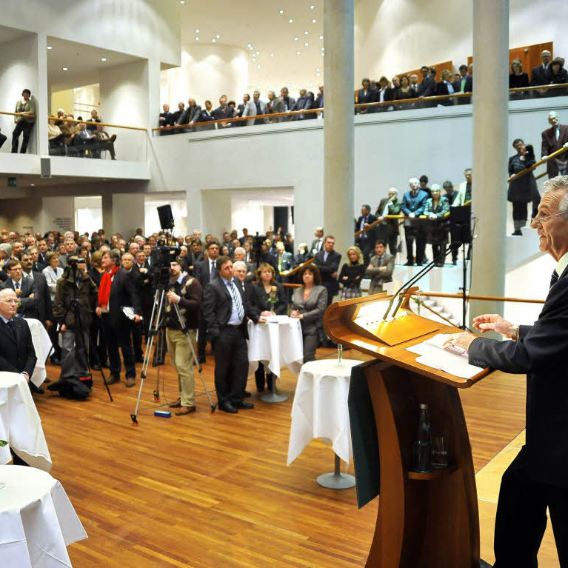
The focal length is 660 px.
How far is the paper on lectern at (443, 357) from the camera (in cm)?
223.0
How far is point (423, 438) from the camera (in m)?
2.650
